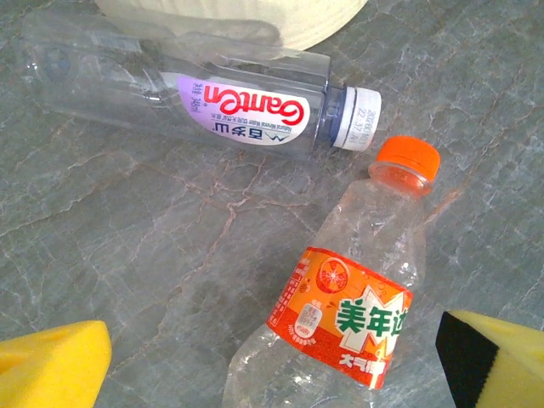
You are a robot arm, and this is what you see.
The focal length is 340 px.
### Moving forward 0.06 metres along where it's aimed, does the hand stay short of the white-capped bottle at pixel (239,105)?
yes

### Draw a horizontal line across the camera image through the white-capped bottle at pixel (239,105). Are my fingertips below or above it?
below

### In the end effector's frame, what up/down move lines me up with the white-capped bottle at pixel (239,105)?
up 46 millimetres

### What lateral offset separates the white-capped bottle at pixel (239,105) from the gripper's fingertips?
left 16 millimetres

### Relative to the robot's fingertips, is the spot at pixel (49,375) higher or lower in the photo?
lower

